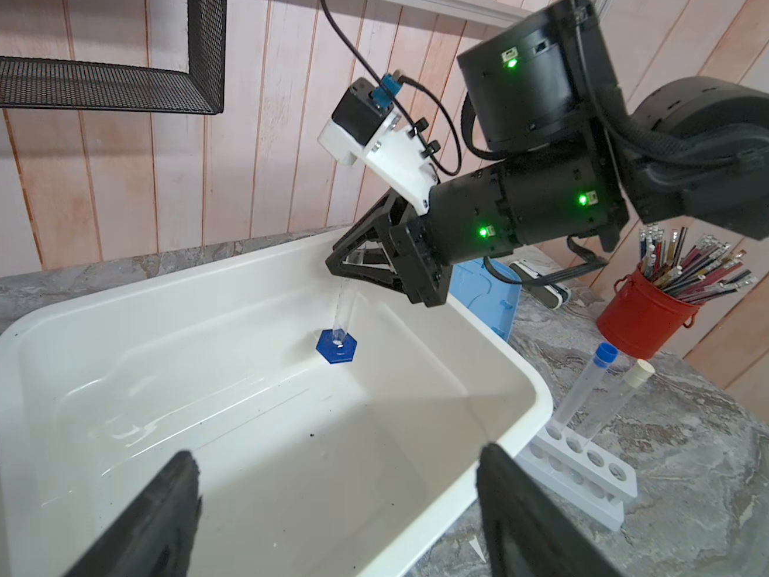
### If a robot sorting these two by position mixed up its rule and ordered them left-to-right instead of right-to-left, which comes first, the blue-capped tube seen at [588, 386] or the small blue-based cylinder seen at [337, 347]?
the small blue-based cylinder

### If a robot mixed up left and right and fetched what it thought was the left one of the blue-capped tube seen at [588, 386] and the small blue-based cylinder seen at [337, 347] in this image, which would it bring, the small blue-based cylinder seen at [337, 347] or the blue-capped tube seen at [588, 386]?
the blue-capped tube

